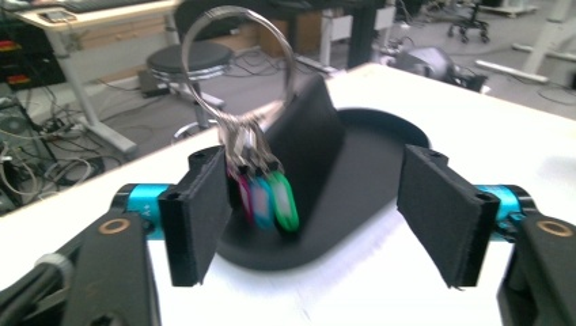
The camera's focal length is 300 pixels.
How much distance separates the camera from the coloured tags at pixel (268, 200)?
0.251 m
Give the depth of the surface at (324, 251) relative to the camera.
0.260 m
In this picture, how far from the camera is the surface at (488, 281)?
0.245 m
